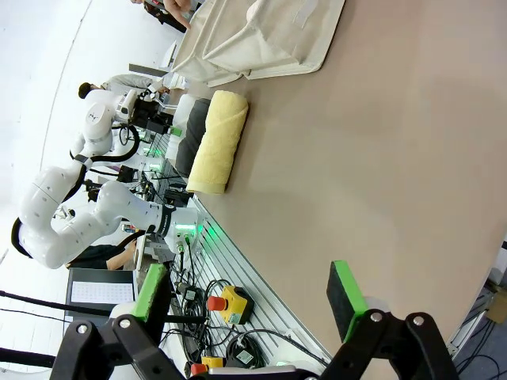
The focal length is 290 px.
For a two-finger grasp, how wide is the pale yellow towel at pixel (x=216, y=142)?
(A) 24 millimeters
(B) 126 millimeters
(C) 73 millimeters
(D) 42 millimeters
C
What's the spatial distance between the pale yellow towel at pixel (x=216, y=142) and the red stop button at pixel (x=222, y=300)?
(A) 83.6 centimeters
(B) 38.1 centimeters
B
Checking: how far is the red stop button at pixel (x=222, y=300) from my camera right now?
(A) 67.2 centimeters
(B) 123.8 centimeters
A
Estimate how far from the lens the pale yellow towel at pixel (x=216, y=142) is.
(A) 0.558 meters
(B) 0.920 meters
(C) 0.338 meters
A
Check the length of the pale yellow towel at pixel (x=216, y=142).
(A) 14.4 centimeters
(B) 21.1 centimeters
B
